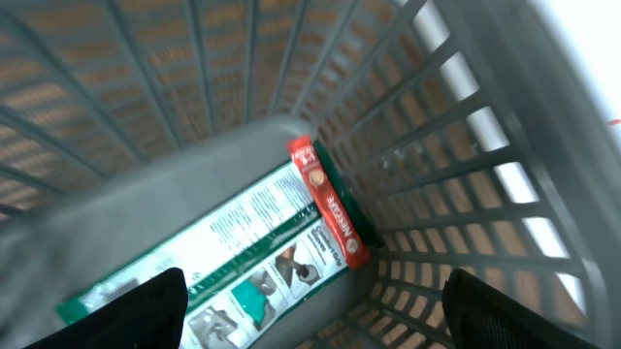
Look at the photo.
side shift to align with the narrow red foil stick sachet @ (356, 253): 1.9 inches right
the narrow red foil stick sachet along-axis offset from the fingertips: 8.0 inches
